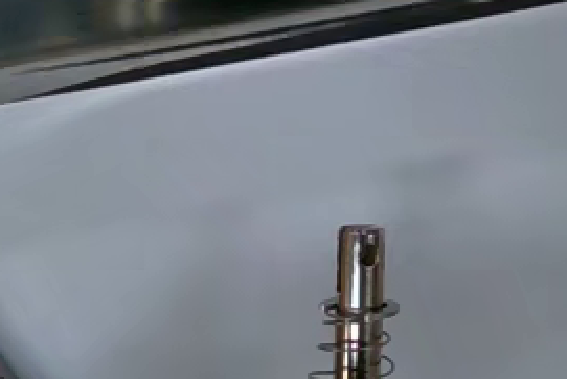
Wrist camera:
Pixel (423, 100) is 0.0 cm above the work surface.
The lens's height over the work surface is 11.3 cm.
